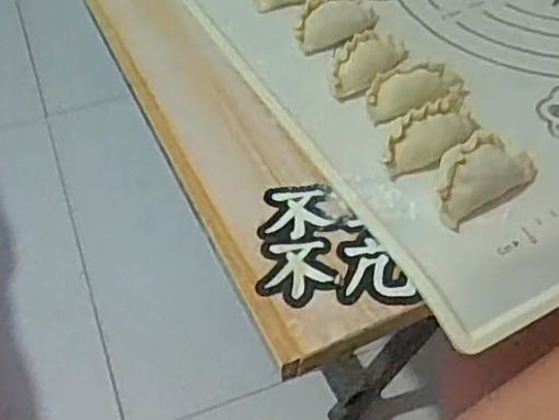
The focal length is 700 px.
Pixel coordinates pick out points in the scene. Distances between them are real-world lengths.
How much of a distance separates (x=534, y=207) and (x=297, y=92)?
0.15 meters

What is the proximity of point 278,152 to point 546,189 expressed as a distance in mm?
139

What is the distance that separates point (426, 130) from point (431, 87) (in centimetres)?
4.1

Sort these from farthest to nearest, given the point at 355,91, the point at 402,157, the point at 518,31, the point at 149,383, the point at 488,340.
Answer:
the point at 149,383, the point at 518,31, the point at 355,91, the point at 402,157, the point at 488,340

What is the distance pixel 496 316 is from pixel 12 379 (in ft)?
2.59

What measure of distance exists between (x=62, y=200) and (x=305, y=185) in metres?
0.87

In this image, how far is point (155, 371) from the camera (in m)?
0.85

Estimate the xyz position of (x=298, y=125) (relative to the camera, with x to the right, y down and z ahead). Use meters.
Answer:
(0.010, -0.047, 0.390)

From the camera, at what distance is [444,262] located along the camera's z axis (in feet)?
1.06

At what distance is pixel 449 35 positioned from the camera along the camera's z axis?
436mm

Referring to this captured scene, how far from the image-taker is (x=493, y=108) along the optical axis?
0.39m

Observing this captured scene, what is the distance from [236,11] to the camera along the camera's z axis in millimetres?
458

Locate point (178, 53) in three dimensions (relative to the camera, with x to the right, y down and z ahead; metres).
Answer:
(-0.063, -0.098, 0.439)

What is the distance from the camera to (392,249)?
0.33m

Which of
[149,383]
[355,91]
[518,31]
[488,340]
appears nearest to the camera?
[488,340]

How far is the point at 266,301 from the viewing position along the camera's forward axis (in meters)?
0.32

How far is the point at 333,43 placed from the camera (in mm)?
431

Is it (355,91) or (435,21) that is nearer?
(355,91)

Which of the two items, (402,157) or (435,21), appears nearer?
(402,157)

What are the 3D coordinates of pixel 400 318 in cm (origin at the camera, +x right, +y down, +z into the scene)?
(5.4, 4.9, 31.4)

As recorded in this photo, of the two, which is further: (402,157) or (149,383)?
(149,383)

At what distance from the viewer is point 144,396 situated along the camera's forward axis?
856 millimetres

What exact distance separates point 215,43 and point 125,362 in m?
0.56
